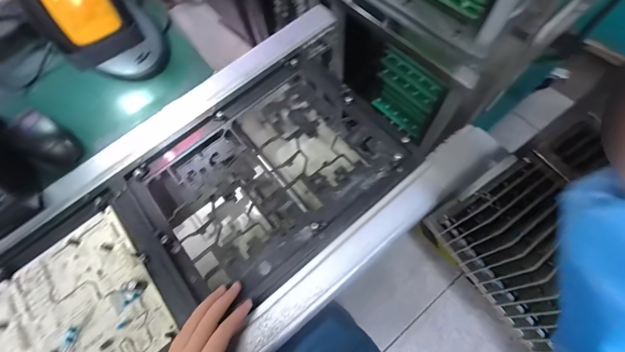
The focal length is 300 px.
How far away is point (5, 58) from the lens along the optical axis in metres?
0.515

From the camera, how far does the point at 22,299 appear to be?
0.368 metres

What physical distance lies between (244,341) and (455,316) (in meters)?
0.942

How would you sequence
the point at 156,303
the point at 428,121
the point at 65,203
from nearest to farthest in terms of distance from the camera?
the point at 156,303
the point at 65,203
the point at 428,121

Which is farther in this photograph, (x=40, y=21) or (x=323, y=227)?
(x=40, y=21)

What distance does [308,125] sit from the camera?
0.430m

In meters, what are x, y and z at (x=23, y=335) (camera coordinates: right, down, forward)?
(-0.348, 0.191, 0.355)

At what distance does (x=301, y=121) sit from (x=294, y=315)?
0.257 m

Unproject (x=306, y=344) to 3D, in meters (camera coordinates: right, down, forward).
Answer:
(-0.010, 0.281, 0.492)

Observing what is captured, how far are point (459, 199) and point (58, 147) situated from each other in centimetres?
99.8

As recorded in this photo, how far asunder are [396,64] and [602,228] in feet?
1.585

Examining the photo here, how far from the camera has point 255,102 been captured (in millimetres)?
453

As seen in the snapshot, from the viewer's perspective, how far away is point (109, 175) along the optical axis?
41.9 centimetres

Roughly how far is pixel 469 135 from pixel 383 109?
363 mm

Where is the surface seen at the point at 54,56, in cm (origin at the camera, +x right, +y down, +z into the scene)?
(-42.2, -19.4, 48.3)

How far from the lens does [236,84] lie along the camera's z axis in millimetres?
461

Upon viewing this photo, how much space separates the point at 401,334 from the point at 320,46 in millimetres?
955

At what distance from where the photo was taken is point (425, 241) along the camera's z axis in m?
1.104

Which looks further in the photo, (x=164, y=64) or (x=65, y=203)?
(x=164, y=64)

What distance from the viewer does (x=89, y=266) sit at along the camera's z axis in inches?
14.84

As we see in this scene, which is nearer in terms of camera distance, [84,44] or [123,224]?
[84,44]

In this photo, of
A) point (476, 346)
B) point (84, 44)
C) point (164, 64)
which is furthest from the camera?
point (476, 346)

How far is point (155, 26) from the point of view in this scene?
19.23 inches
